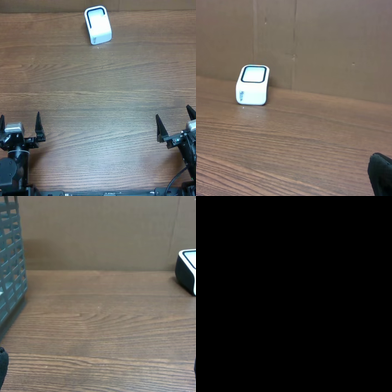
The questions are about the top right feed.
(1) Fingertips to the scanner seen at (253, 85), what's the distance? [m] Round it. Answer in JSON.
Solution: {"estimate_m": 0.44}
